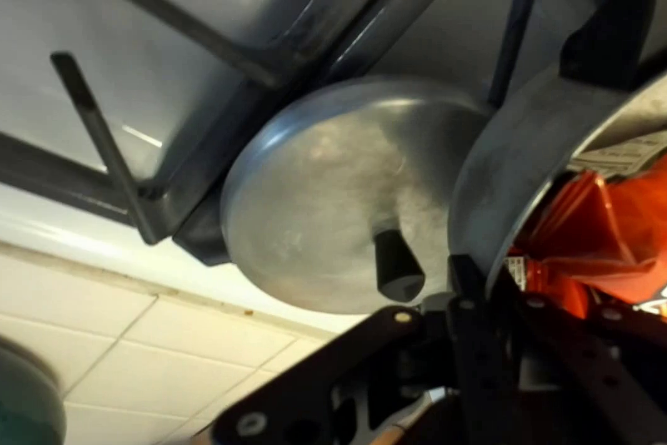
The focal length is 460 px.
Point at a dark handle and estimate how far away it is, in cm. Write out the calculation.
Pixel: (399, 271)
Edges: (376, 267), (418, 264)
Span in the image = sqrt((418 - 376)^2 + (267 - 264)^2) = 42 px
True span: about 1.9 cm
Depth = focal length * true span / span in the image = 460 * 1.9 / 42 = 20.8 cm
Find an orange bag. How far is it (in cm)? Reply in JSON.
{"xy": [640, 235], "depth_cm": 14.7}
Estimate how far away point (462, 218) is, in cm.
16.7
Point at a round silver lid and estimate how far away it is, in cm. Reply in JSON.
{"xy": [343, 174], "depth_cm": 19.5}
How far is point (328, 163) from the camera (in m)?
0.190
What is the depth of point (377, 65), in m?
0.238
